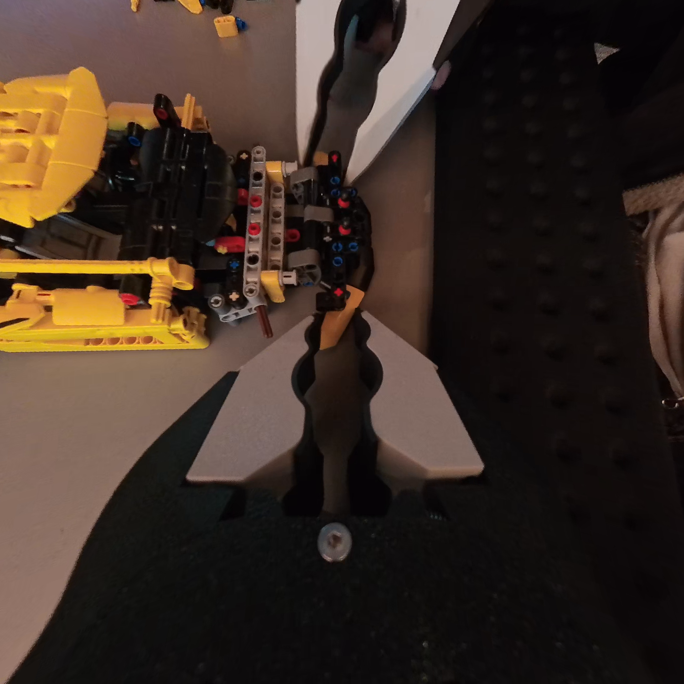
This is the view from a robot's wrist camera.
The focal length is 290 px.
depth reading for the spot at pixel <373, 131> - 14.7 cm
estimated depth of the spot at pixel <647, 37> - 20.5 cm
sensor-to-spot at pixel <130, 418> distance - 14.2 cm
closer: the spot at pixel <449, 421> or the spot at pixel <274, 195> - the spot at pixel <449, 421>
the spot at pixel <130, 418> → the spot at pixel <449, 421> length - 15.0 cm
